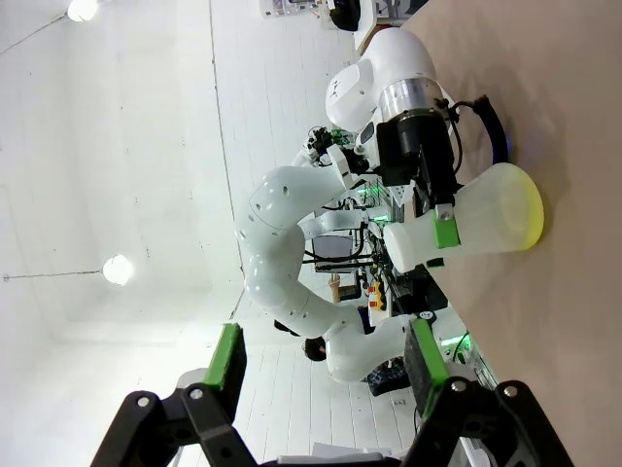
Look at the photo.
<question>distance camera the spot at <64, 18>
I need it in meters. Just the number.</question>
<answer>3.04</answer>
<question>What's the camera depth reading for the spot at <33, 62>? I need it in meters. Just the number.</question>
<answer>2.83</answer>
<question>What is the depth value of the spot at <308, 40>? I need it in meters. Just the number.</question>
<answer>3.75</answer>
<question>Is the gap between the camera and the spot at <148, 256> smaller than 2.1 m? Yes or no?</question>
<answer>no</answer>
<question>Now find how far the spot at <64, 18> is from the spot at <308, 40>. I need it in meters. Just the number.</question>
<answer>3.29</answer>
<question>depth of the spot at <75, 294>
I need it in meters. Just the number.</question>
<answer>3.87</answer>
